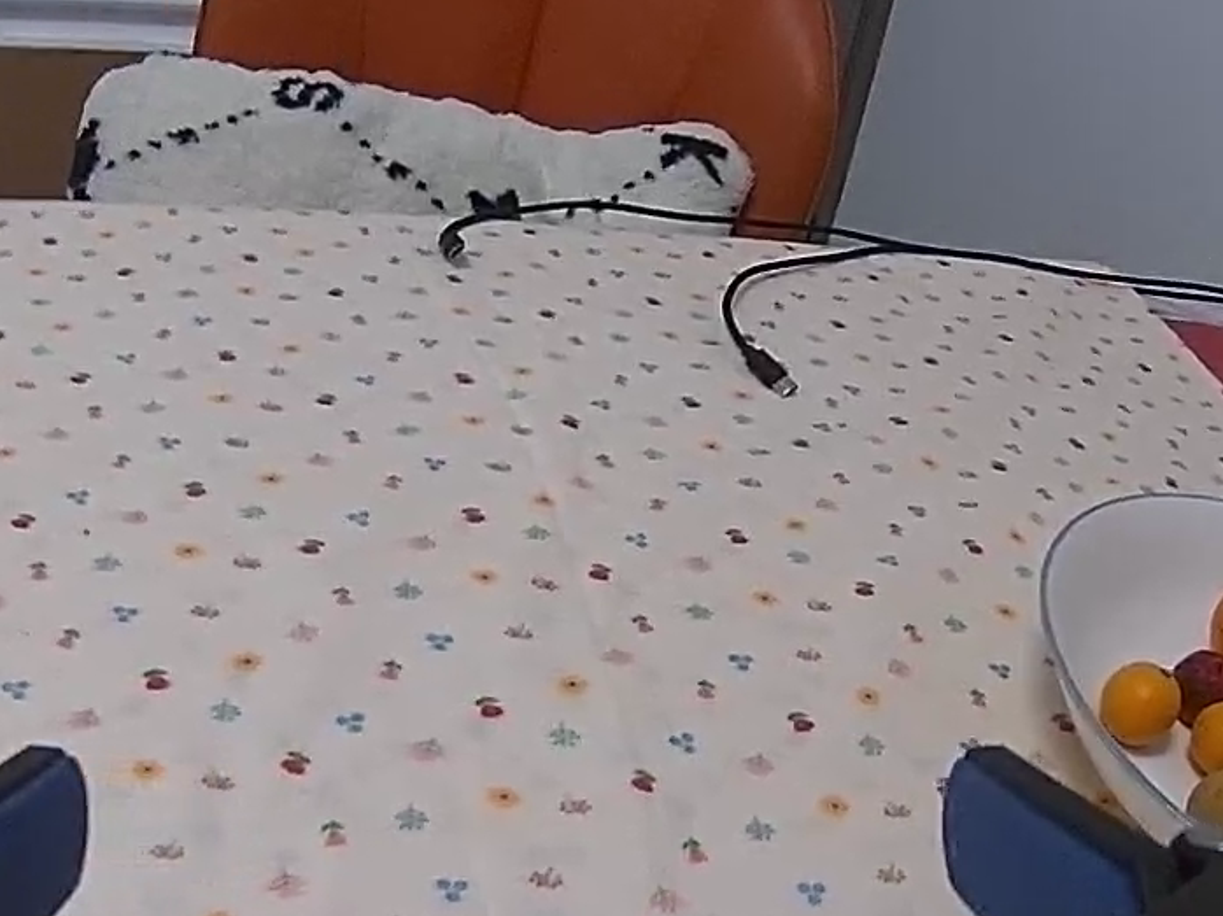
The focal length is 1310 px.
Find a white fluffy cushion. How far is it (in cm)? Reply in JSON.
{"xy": [170, 128], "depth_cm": 85.9}
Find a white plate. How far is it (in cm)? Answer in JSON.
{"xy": [1134, 578], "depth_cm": 40.2}
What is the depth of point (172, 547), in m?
0.375
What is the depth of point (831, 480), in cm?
47.0
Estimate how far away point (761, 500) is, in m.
0.449
